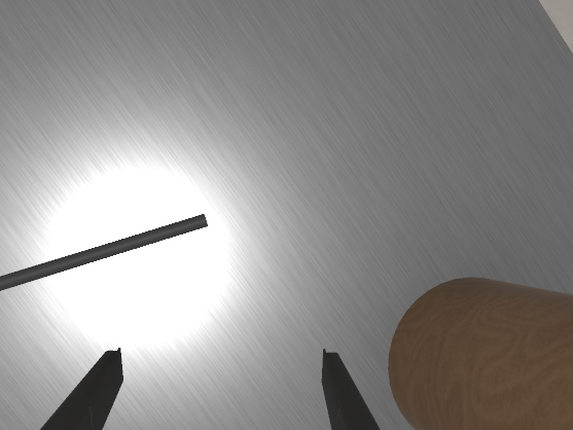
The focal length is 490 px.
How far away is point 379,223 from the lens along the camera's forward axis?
0.176 meters

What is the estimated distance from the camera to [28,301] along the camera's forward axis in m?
0.152

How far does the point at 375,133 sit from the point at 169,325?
0.097 m

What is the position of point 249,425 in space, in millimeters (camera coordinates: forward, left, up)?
(166, 13, -72)

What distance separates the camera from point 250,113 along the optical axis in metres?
0.168

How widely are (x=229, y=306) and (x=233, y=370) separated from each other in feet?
0.072

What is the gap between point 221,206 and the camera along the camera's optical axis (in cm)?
16.5

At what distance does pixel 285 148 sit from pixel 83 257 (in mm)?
76

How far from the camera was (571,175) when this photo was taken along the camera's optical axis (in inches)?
7.53

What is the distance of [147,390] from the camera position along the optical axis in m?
0.159

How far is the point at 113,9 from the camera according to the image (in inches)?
6.27

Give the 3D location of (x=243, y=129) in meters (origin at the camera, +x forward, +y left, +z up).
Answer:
(0.167, 0.015, 0.029)

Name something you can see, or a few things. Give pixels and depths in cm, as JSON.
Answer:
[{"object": "cylinder", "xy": [539, 380], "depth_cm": 11.0}]

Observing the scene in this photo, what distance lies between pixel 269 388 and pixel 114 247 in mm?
71

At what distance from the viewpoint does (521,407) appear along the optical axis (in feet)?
0.363
